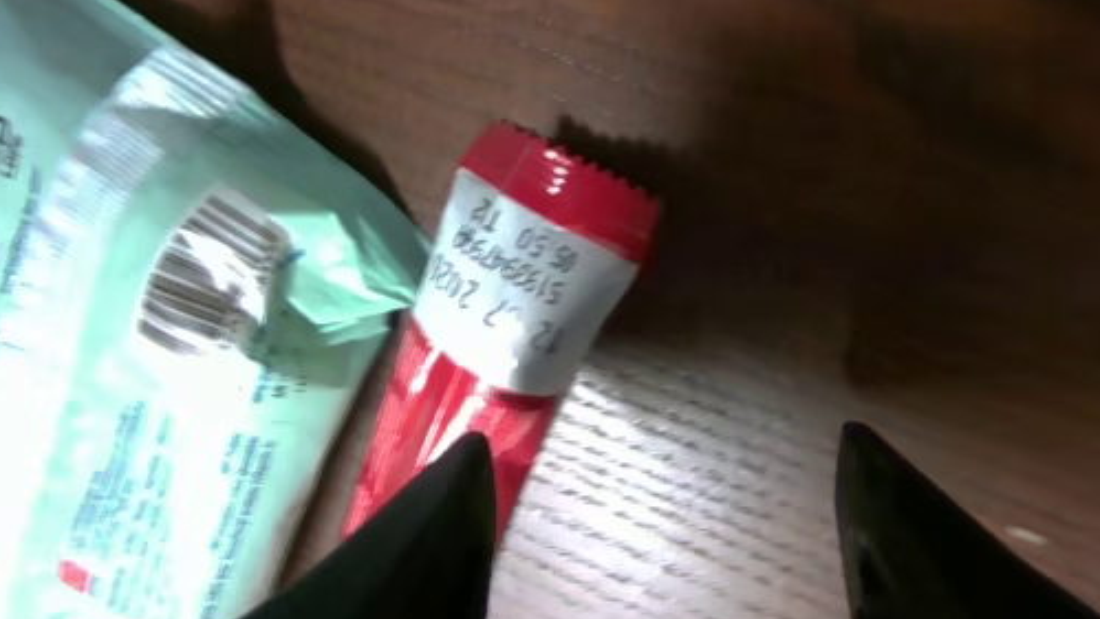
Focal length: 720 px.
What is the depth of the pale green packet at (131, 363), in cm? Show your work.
True span ≈ 5.2 cm
Endpoints: (7, 303), (322, 457)
Span in the image = √((322 − 7)² + (457 − 303)²) = 351 px
Depth = focal length × true span ÷ span in the image = 720 × 5.2 ÷ 351 = 10.7 cm
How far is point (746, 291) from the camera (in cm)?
11.0
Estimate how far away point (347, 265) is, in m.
0.110
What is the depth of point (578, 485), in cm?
12.2
